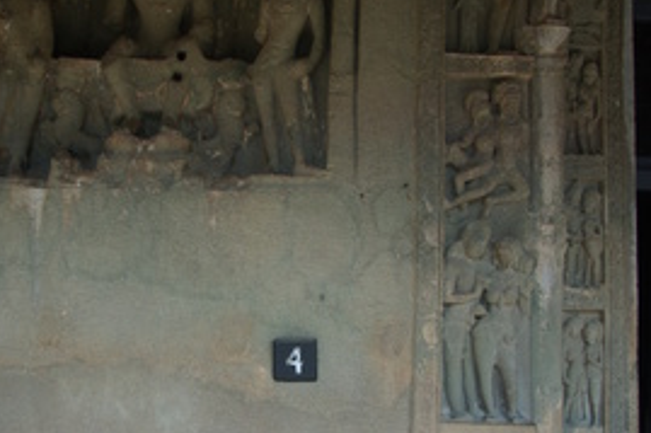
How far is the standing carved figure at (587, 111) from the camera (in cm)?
358.1
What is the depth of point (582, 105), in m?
3.541
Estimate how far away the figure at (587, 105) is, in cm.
358.1
